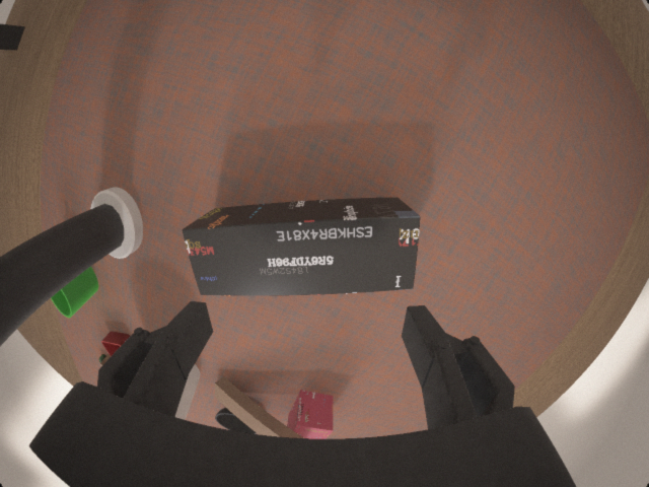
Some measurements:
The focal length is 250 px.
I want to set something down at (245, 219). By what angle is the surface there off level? 90°.
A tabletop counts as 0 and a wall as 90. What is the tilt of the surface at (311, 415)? 90°.
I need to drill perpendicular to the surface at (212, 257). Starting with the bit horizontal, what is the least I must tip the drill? 90°.
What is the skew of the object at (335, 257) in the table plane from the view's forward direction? 84°.
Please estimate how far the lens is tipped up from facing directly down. 22°.
